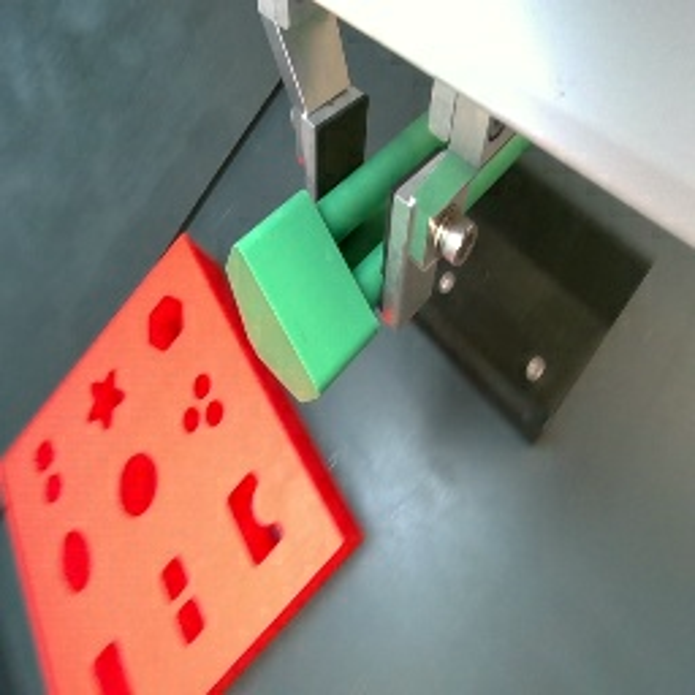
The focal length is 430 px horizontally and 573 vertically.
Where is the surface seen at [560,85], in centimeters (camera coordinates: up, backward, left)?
(3.1, -6.5, -3.4)

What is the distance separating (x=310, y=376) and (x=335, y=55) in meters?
0.082

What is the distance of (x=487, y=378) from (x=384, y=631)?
14.9 cm

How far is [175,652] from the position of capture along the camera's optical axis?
283mm

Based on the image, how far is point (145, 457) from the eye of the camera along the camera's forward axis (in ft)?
1.079

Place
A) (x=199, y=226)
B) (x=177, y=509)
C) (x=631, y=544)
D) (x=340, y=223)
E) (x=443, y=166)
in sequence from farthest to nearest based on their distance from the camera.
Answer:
(x=199, y=226), (x=177, y=509), (x=631, y=544), (x=340, y=223), (x=443, y=166)

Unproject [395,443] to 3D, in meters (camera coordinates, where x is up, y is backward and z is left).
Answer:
(-0.051, -0.312, -0.041)

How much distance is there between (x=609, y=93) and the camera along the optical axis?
0.062m

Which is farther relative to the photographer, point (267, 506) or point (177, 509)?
point (177, 509)

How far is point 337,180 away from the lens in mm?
161

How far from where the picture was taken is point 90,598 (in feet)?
1.027

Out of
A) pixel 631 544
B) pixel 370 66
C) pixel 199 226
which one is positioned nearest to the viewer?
pixel 631 544

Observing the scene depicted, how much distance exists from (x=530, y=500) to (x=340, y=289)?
20.9 cm

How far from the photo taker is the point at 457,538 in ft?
0.938

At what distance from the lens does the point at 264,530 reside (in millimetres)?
306

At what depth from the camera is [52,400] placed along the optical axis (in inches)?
14.37

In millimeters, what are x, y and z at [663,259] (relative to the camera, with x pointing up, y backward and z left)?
(45, -277, -214)

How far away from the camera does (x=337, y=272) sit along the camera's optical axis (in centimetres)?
13.4

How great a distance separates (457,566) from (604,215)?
0.208 meters

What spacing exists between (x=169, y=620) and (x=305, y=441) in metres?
0.130

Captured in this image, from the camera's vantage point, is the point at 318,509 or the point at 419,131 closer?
the point at 419,131

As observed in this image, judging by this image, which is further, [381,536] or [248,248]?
[381,536]

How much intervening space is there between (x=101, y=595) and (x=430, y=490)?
9.73 inches
